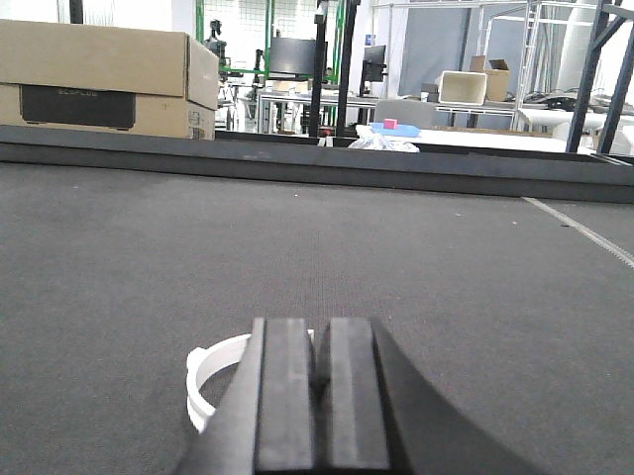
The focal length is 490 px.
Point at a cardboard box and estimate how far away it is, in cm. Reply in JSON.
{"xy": [69, 76], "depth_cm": 103.8}
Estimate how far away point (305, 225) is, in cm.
77.5
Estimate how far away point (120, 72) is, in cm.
103.3
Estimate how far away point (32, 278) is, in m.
0.54
